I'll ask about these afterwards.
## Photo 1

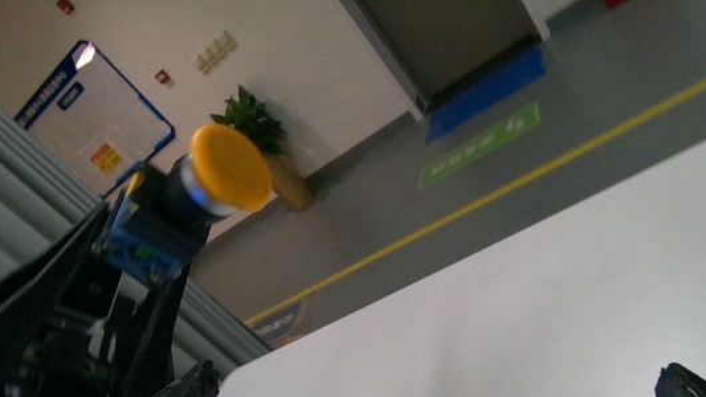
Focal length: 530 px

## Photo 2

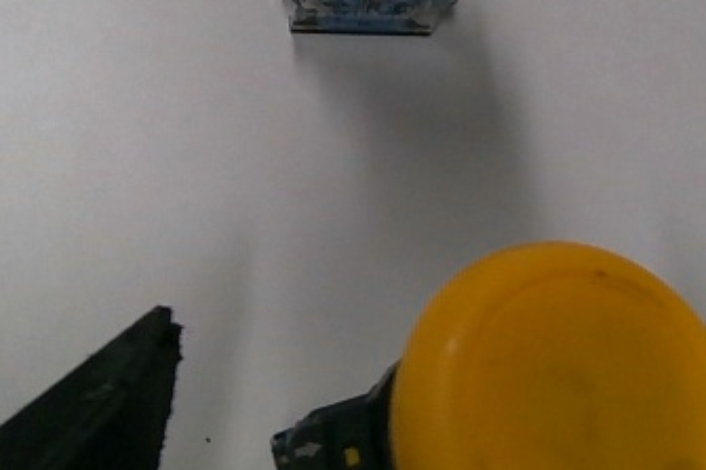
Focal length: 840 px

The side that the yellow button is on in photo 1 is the left.
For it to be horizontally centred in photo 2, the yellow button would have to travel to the left.
